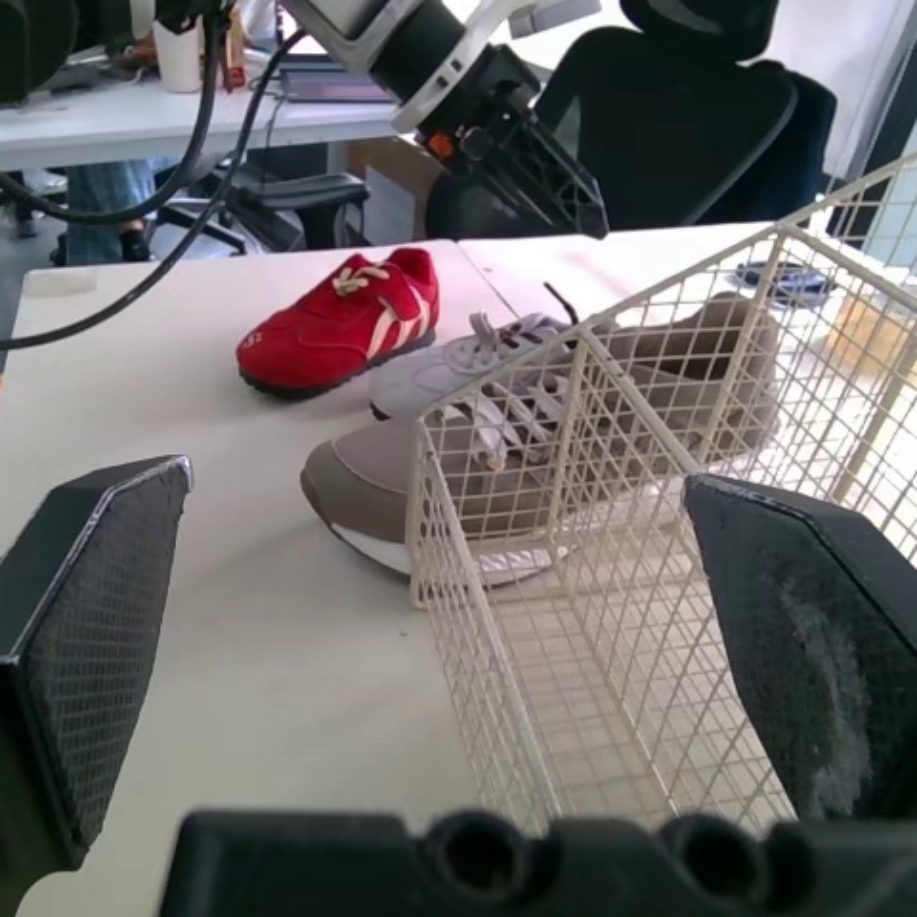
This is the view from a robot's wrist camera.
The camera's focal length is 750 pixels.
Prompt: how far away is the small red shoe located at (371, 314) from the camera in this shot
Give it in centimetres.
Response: 50.2 centimetres.

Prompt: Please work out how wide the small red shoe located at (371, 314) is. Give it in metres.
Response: 0.068 metres.

